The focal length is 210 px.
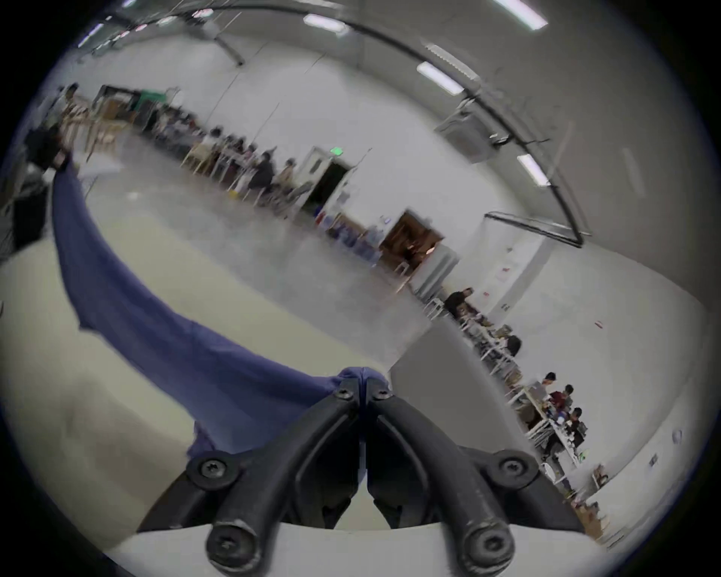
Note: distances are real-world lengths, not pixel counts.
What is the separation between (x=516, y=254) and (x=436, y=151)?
4.627 meters

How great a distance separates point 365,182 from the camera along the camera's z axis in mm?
6036

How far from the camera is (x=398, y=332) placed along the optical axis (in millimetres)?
3395

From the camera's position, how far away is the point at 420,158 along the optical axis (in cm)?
576.0

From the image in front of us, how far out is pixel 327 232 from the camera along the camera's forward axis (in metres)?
6.114

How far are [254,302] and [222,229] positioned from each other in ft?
6.930

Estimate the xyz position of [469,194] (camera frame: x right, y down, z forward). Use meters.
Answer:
(3.699, -3.211, 6.179)

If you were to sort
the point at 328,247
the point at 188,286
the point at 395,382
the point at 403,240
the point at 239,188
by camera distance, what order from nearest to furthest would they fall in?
the point at 188,286
the point at 395,382
the point at 239,188
the point at 328,247
the point at 403,240

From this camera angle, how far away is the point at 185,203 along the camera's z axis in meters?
2.249

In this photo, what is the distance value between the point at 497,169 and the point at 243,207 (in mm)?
7713

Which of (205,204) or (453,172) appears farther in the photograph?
(453,172)

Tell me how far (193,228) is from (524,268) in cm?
857.9

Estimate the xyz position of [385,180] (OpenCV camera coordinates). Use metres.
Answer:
(0.787, -3.344, 6.031)

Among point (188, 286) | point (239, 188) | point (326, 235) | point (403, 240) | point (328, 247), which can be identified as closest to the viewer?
point (188, 286)

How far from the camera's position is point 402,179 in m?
6.022

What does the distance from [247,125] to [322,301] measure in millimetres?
6786

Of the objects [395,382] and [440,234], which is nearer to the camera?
[395,382]

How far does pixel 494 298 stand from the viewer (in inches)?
257.90

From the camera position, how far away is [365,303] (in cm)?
356.1

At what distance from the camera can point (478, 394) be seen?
0.633m

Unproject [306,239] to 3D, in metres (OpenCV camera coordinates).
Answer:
(-1.157, -1.071, 4.429)

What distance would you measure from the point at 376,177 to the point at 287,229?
3471 millimetres

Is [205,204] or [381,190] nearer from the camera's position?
[205,204]
